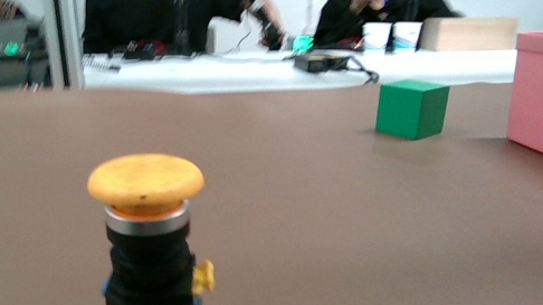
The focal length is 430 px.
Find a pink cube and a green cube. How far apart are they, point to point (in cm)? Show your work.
Pink cube: at (535, 125), depth ≈ 38.8 cm
Green cube: at (411, 104), depth ≈ 42.3 cm
Gap across the image ≈ 10.0 cm
Depth gap = 42.3 - 38.8 = 3.5 cm
Straight-line distance = √(gap across the image² + depth gap²) = √(10.0² + 3.5²) = 10.6 cm
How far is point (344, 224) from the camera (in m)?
0.270
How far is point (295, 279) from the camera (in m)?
0.216
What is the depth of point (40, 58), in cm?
69.6
